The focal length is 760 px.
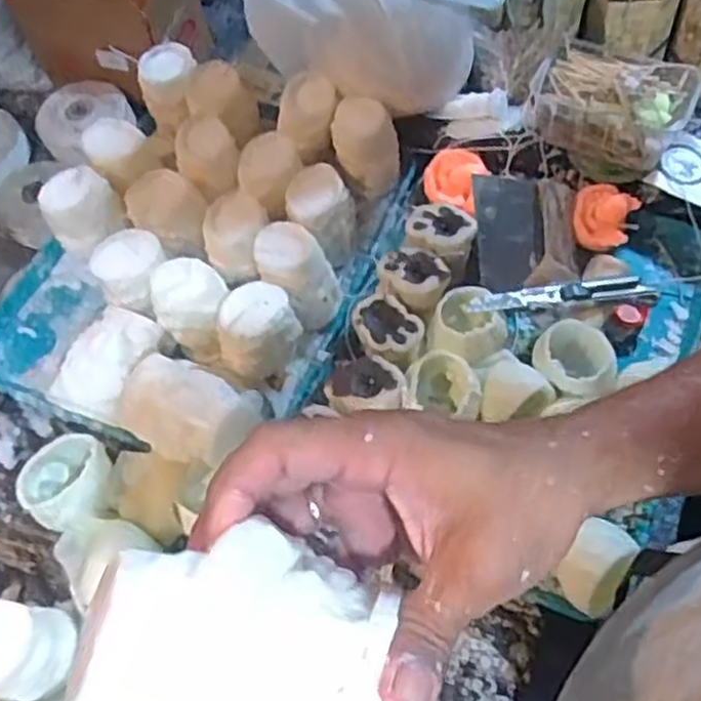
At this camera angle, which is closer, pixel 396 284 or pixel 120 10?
pixel 396 284

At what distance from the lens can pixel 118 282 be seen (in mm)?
755

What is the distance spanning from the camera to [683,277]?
0.786 m

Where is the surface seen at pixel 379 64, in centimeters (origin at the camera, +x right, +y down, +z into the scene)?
(3.2, -30.3, 79.5)

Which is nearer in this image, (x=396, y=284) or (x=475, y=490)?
(x=475, y=490)

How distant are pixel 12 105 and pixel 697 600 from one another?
203.7 centimetres

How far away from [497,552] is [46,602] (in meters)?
0.573

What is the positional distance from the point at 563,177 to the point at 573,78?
106 millimetres

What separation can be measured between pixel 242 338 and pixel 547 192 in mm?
350

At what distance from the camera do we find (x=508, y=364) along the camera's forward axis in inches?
28.04

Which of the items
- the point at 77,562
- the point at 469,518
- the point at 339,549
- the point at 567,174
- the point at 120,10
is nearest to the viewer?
the point at 469,518

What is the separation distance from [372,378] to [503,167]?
31.6 centimetres

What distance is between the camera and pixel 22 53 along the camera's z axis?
72.83 inches

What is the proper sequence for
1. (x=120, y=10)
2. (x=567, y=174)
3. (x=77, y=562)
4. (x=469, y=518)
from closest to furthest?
(x=469, y=518) → (x=77, y=562) → (x=567, y=174) → (x=120, y=10)

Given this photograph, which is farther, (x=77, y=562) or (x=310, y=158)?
(x=310, y=158)

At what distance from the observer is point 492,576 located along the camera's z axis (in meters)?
0.269

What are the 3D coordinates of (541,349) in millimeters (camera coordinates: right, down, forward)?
(177, -1, 694)

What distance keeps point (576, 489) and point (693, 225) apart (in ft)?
1.989

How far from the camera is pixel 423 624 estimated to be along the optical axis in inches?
10.45

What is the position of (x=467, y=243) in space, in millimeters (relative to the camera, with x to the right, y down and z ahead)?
(120, -110, 766)

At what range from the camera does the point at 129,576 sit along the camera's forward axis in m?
0.260

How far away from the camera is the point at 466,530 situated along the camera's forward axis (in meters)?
0.271

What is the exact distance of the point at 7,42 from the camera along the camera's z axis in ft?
5.961
